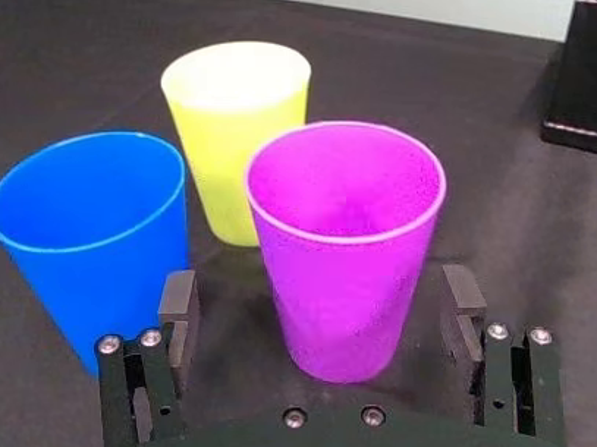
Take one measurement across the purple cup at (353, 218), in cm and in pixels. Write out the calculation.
Real span ≈ 9.1 cm
Opposite edges: (330, 122), (389, 359)
Span in the image = √((389 − 330)² + (359 − 122)²) = 244 px
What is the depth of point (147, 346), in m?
0.157
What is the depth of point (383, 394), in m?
0.211
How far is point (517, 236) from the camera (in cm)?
27.3
